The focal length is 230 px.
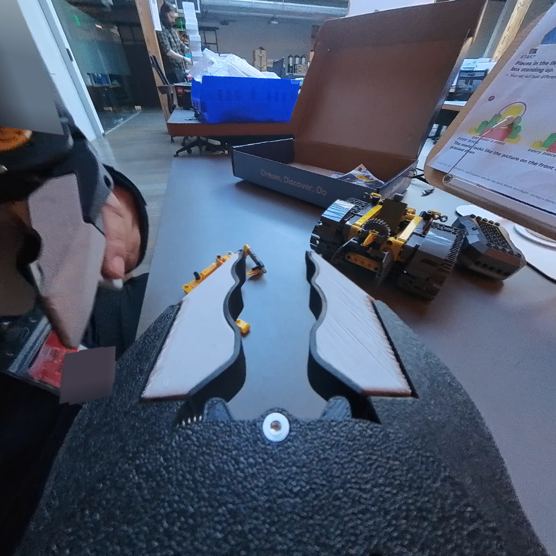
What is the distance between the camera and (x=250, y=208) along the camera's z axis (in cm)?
42.9

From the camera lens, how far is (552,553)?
4.79 inches

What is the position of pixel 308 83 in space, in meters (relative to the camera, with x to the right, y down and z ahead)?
(0.077, -0.486, 0.584)

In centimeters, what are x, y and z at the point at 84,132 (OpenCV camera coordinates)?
(-320.1, -241.0, 386.3)

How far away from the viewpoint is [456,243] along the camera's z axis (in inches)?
10.02

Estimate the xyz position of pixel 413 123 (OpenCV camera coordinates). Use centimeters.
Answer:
(28.1, -32.2, 48.6)

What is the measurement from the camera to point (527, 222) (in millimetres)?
273

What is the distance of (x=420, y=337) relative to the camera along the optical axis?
0.222 m

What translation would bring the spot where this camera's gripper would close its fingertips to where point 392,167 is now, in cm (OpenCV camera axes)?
(25.5, -23.1, 36.5)

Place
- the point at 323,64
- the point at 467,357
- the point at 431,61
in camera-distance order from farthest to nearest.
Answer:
the point at 323,64, the point at 431,61, the point at 467,357

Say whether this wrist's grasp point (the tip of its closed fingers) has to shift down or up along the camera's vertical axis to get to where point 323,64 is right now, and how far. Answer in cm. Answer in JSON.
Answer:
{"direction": "up", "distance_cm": 51.9}

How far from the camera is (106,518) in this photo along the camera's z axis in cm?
3.9

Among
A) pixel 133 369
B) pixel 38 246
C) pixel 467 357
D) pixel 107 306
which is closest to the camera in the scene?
pixel 133 369

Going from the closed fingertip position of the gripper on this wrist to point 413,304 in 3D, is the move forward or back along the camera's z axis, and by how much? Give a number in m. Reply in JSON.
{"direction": "forward", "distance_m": 0.102}

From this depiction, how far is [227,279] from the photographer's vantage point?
10.8cm

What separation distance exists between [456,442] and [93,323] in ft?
1.260

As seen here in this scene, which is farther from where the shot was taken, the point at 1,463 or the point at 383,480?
the point at 1,463

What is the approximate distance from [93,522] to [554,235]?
408 mm

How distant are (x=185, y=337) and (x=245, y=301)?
175 millimetres

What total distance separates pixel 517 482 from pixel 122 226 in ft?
1.018

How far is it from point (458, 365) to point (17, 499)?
0.363 m

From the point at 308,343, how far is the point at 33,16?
5466 millimetres

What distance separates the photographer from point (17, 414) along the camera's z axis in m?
0.188

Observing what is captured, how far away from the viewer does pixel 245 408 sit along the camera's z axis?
171 mm

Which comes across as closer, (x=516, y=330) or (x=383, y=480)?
(x=383, y=480)

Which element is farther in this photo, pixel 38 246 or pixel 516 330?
pixel 516 330

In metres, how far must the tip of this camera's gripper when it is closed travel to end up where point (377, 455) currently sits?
0.118
